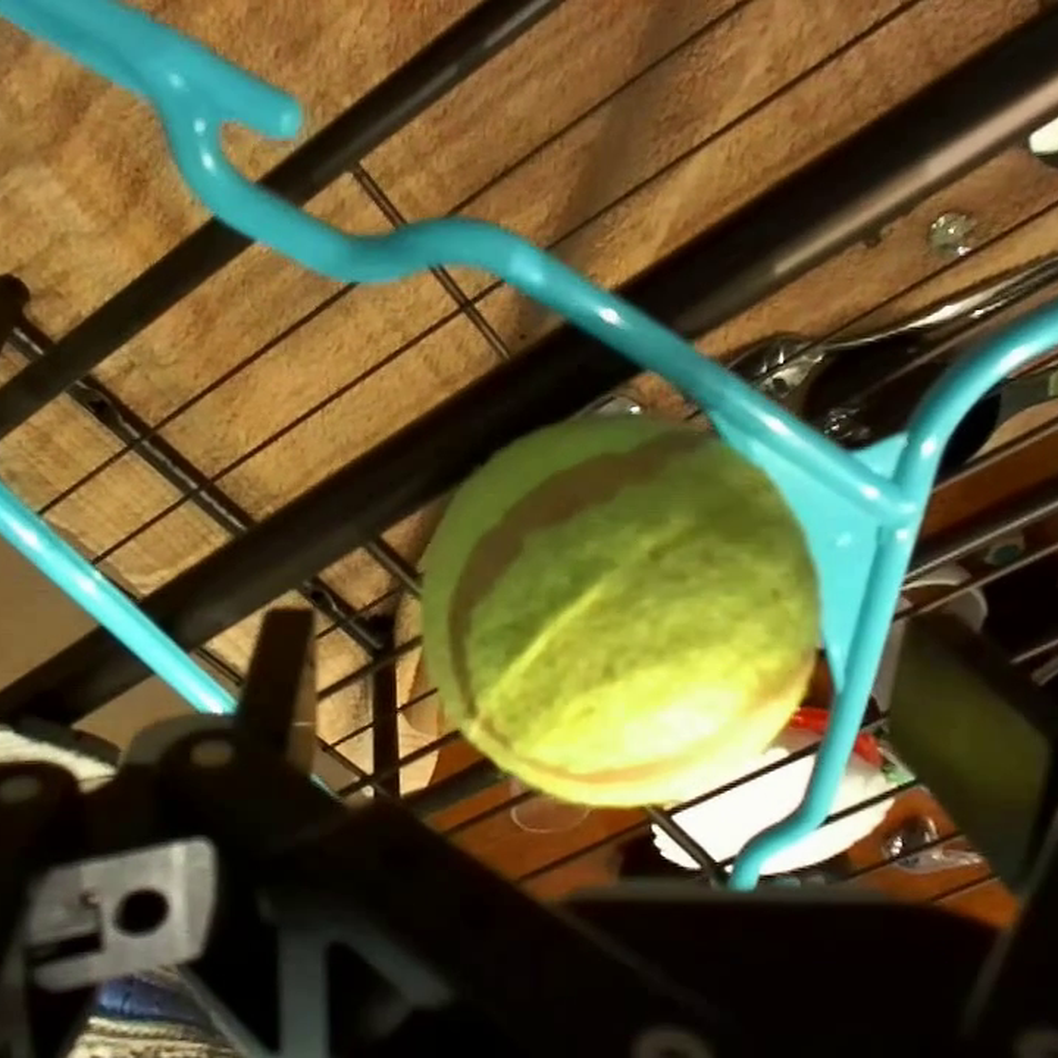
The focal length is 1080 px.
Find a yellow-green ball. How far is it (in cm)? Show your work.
Pixel: (620, 604)
Opposite edges: (423, 611), (817, 611)
Size in pixels = 817 - 423 = 394 px
Actual size ≈ 5.9 cm
Depth = focal length · actual size / size in pixels = 1080 · 5.9 / 394 = 16.2 cm
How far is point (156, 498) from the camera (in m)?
0.579
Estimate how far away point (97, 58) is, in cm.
13.4
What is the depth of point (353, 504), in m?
0.192
